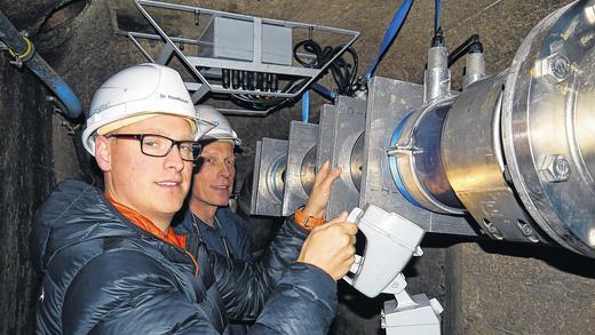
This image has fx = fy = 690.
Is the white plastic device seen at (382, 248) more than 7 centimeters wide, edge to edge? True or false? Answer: true
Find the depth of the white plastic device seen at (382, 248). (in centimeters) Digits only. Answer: 143.4
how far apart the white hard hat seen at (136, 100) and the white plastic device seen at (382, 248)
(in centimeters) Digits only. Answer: 64.4
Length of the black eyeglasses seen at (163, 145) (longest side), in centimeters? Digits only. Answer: 21.1
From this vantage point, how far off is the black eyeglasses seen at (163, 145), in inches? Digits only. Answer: 60.7
